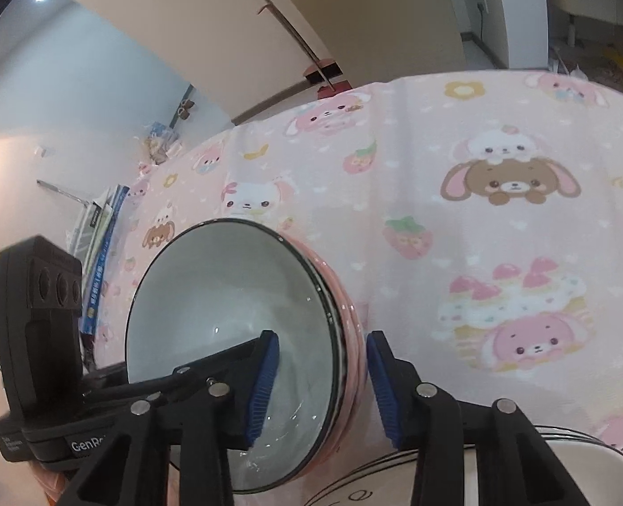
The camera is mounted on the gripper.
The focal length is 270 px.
Q1. Relative to the camera, is the spot at column 329, row 253 nearer than the spot at column 473, row 286? Reply YES or NO.
A1. NO.

Q2. Depth-wise, which is further back, the spot at column 441, row 152 or the spot at column 263, row 77? Answer in a sentence.
A2. Measured from the camera, the farther of the spot at column 441, row 152 and the spot at column 263, row 77 is the spot at column 263, row 77.

Q3. Give the depth of the spot at column 103, row 384 relative to the camera. Answer in a sentence.
A3. The distance between the camera and the spot at column 103, row 384 comes out to 108 millimeters.

Q4. Ranking the spot at column 329, row 236 and the spot at column 218, row 99 by distance from the camera, which comes out farther? Answer in a sentence.
A4. From the camera's viewpoint, the farther of the spot at column 329, row 236 and the spot at column 218, row 99 is the spot at column 218, row 99.

Q5. Length of the straight line joining the spot at column 263, row 77 and the spot at column 329, row 236? Answer in a sentence.
A5. The actual distance between the spot at column 263, row 77 and the spot at column 329, row 236 is close to 1476 millimeters.

Q6. how far away is the spot at column 441, row 152 from the spot at column 218, row 99
Answer in a sentence.
A6. distance from the spot at column 218, row 99 to the spot at column 441, row 152 is roughly 1686 millimeters

